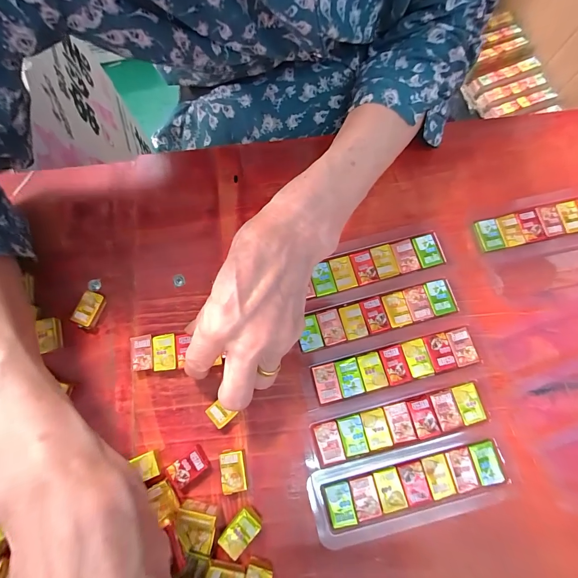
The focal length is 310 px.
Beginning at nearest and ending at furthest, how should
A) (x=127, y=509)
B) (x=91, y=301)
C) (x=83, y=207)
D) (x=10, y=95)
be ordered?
(x=127, y=509)
(x=10, y=95)
(x=91, y=301)
(x=83, y=207)

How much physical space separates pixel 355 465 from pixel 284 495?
53 mm

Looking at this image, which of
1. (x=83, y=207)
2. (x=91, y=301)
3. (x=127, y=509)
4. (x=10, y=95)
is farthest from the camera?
(x=83, y=207)

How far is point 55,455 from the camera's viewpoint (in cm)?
14.3

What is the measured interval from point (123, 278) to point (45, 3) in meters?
0.166

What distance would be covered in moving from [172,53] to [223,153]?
0.078m

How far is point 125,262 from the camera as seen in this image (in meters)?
0.252

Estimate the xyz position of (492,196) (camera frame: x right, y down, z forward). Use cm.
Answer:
(16.6, -7.5, 25.1)

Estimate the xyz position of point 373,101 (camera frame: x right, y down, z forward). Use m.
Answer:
(0.061, -0.134, 0.219)

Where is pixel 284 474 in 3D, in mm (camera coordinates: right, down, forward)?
(-3, 128, 213)

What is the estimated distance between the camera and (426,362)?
22.3 cm

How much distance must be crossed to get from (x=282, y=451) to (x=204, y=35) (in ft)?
0.940

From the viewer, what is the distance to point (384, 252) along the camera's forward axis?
0.241 metres

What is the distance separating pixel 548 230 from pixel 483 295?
0.075m

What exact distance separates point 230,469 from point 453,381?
6.60 inches

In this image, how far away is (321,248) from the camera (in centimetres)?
19.8

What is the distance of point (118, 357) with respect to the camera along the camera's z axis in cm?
23.4

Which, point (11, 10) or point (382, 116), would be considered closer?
point (11, 10)

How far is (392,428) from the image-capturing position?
21.3 centimetres

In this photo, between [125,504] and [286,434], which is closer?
[125,504]

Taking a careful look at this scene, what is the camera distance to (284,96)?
0.269 metres

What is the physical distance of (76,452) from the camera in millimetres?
147
